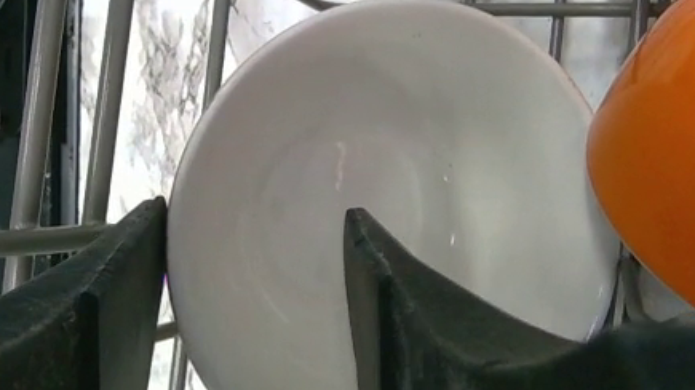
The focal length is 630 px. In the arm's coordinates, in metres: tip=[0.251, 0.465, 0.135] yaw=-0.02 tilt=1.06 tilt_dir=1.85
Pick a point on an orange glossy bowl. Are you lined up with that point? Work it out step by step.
Orange glossy bowl: at (689, 125)
Where the gripper would land, going straight down: (270, 220)
Gap right in the picture ≈ 0.090 m
Gap up in the picture ≈ 0.018 m
Picture right, in the arm's axes = (cos(yaw), sin(yaw)) = (cos(-0.02), sin(-0.02)) = (1.000, -0.020)
Picture up, in the arm's axes = (-sin(yaw), cos(yaw)) = (0.020, 1.000)
Move = gap right × picture right + gap up × picture up = 0.090 × (1.000, -0.020) + 0.018 × (0.020, 1.000) = (0.090, 0.016) m
Goal = tip + move = (0.251, 0.465) + (0.090, 0.016) = (0.341, 0.481) m
Length of the move = √(0.090² + 0.016²) = 0.091 m
Lined up (within 0.02 m)? 0.091 ≥ 0.02, so no
